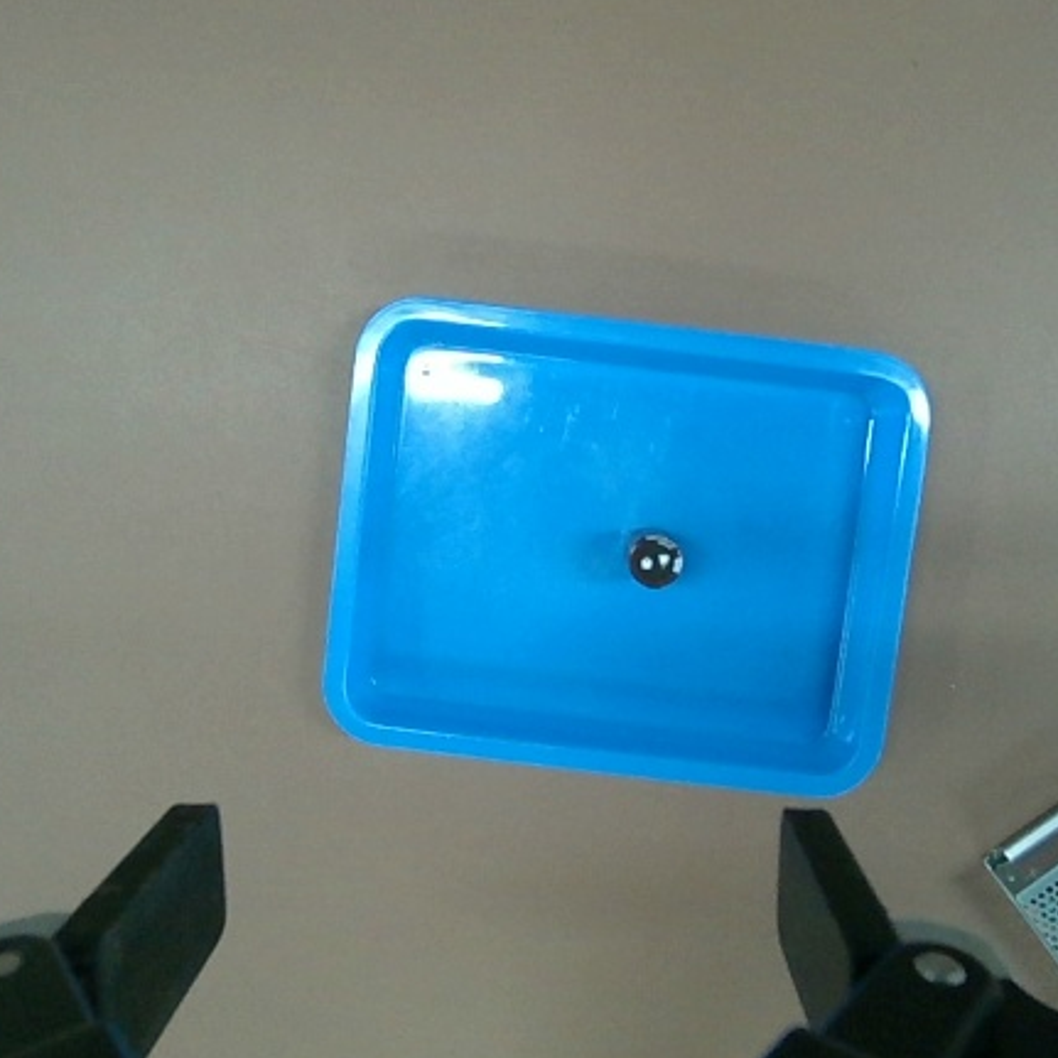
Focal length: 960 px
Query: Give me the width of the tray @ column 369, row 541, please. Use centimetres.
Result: roughly 33.4 cm
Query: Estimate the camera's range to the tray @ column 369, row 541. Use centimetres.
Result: roughly 56.9 cm
